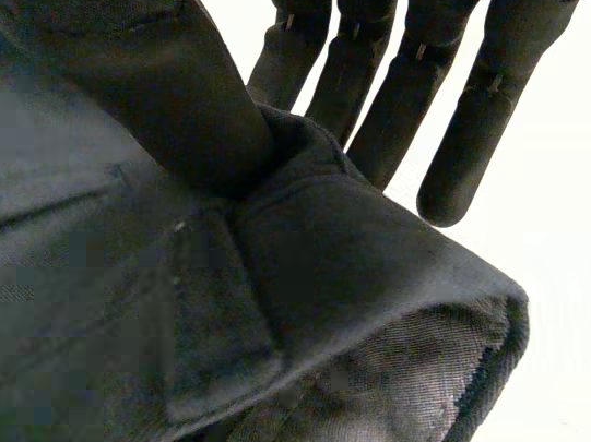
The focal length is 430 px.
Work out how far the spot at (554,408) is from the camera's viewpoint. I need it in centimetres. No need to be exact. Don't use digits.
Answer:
fifty-one centimetres
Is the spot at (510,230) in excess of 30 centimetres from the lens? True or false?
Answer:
true
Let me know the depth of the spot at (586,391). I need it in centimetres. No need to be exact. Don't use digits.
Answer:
forty-nine centimetres
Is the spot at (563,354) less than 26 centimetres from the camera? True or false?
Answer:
false
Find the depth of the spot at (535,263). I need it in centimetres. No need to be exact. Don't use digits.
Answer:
fifty-one centimetres
